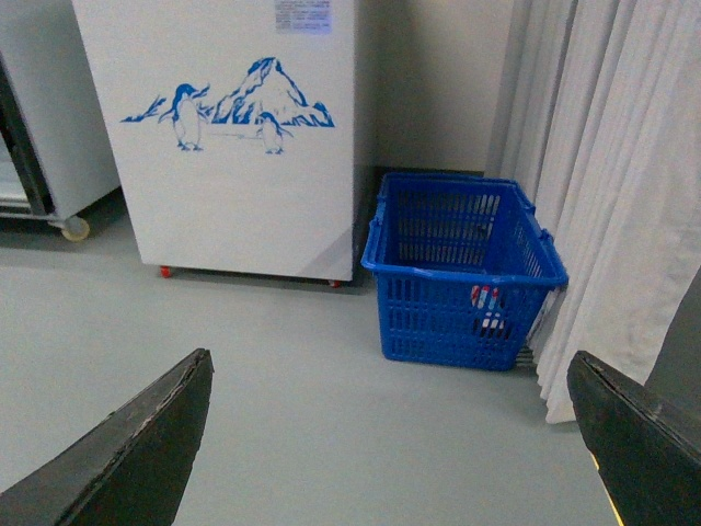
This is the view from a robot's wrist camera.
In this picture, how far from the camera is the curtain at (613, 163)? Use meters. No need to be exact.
Looks like 0.58 meters.
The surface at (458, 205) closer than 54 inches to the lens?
yes
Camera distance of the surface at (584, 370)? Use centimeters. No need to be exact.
I'd say 9 centimeters.
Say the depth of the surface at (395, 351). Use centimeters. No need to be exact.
That's 85 centimeters.
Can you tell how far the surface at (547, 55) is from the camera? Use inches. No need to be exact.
The camera is 33 inches from the surface at (547, 55).
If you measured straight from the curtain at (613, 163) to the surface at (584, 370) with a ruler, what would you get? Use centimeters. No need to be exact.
About 60 centimeters, straight-line.
